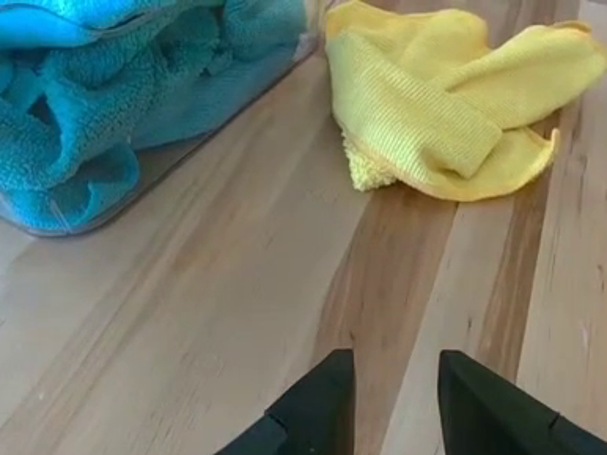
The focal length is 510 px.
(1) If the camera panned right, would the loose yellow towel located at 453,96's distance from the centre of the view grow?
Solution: no
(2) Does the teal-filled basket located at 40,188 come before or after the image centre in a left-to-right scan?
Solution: before
